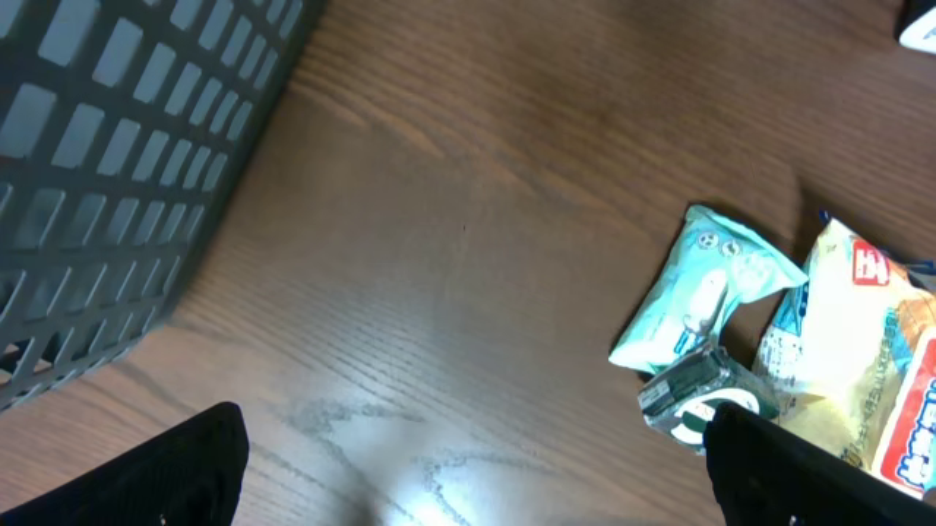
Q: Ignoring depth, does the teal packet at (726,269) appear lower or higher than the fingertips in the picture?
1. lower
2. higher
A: 2
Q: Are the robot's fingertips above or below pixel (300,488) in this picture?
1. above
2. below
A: 1
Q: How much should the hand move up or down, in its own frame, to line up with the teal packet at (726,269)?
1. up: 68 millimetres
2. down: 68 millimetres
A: 2
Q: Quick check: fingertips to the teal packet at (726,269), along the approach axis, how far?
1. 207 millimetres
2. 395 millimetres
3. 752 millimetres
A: 1
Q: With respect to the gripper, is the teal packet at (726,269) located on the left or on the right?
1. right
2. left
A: 1
